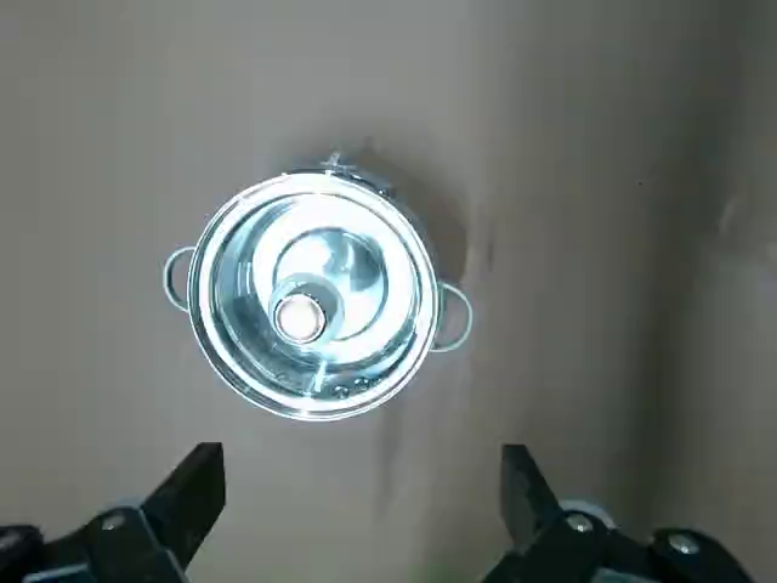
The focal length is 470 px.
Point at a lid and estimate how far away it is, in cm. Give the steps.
Position in the image: (313, 303)
Edges: (274, 179), (352, 414)
Size in pixels = sqrt((352 - 274)**2 + (414 - 179)**2) = 248 px
True size ~ 23.0 cm
Depth = focal length * true size / size in pixels = 470 * 23.0 / 248 = 43.6 cm
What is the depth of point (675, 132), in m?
0.532
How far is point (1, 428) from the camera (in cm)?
64.9
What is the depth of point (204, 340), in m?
0.472
